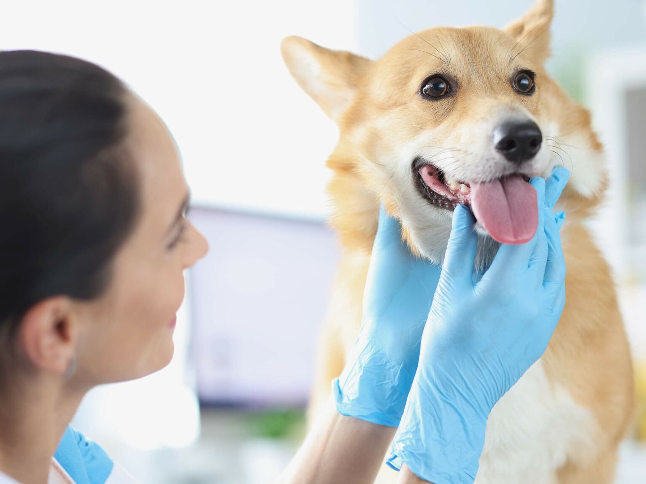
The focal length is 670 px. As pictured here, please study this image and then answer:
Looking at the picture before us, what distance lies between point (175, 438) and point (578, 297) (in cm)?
170

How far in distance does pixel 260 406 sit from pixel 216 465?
0.26 metres

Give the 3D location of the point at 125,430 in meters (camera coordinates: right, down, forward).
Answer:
(-0.66, 0.63, 2.23)

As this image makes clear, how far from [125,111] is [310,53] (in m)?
0.59

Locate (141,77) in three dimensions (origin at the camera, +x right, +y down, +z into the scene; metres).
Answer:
(-0.67, -0.61, 2.49)

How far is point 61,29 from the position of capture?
2315 millimetres

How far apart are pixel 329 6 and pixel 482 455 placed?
8.12 ft

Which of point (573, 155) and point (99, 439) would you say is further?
point (99, 439)

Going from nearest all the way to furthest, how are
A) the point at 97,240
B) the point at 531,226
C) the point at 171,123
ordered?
the point at 97,240
the point at 531,226
the point at 171,123

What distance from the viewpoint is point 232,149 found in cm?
265

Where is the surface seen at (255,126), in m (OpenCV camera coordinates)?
(-0.27, -0.47, 2.72)

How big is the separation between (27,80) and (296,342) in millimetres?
1862

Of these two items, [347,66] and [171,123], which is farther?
[171,123]

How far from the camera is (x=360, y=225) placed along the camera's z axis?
1.04 m

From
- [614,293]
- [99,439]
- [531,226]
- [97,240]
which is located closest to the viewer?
[97,240]

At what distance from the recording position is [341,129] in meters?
1.14

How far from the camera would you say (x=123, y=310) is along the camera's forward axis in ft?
2.12

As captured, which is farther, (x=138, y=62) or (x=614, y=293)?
(x=138, y=62)

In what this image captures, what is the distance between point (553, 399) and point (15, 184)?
715 mm

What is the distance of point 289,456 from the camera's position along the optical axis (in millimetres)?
2189

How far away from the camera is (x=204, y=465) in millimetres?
2275

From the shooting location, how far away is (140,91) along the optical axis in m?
2.44

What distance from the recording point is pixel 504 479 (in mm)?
885
